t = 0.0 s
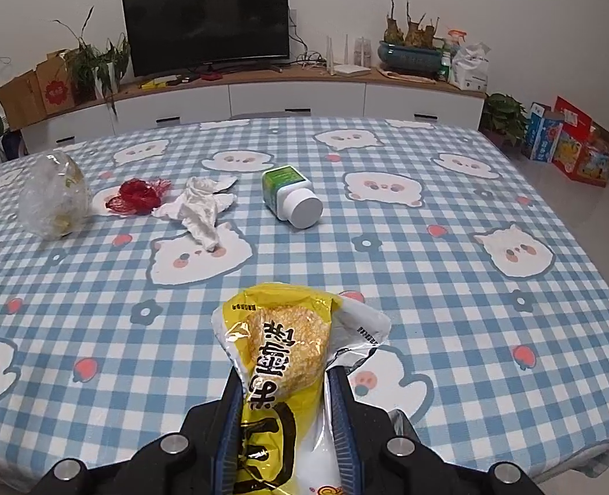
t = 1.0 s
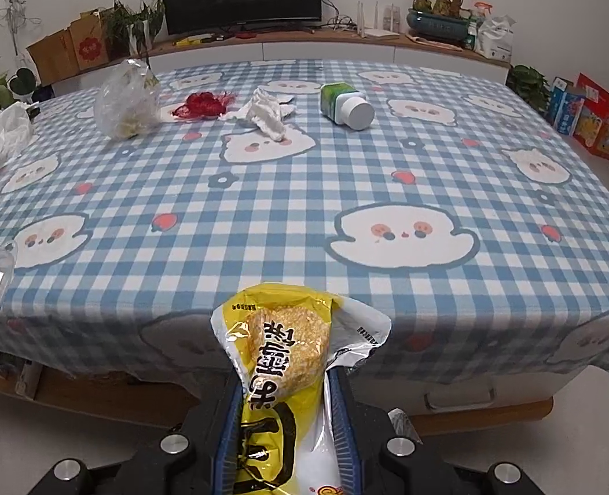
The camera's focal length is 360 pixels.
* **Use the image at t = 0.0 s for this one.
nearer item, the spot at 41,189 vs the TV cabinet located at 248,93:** The spot at 41,189
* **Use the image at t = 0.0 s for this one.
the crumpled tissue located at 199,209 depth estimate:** 13.7 inches
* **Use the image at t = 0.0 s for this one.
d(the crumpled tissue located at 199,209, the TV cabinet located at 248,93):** 48.6 inches
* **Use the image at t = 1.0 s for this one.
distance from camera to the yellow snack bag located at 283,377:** 4.2 inches
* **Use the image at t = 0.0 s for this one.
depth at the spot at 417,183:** 17.8 inches
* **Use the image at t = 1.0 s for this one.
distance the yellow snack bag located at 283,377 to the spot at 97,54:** 72.9 inches
